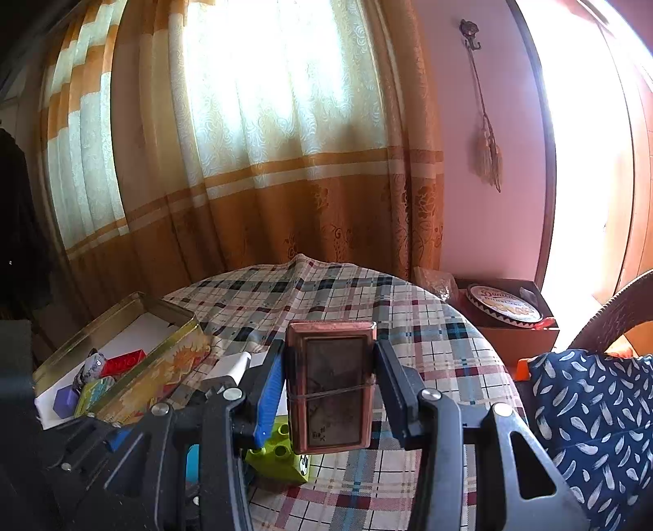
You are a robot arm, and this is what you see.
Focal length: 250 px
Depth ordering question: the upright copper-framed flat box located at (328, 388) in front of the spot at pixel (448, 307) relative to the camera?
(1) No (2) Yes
(2) Yes

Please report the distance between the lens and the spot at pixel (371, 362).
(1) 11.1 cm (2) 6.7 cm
(1) 11.1 cm

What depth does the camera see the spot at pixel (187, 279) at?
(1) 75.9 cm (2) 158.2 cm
(1) 75.9 cm

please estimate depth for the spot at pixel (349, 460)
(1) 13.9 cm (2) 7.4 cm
(1) 13.9 cm

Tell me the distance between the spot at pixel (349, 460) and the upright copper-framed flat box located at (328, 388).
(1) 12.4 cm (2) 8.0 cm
(2) 8.0 cm

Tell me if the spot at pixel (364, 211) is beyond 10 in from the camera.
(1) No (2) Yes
(2) Yes

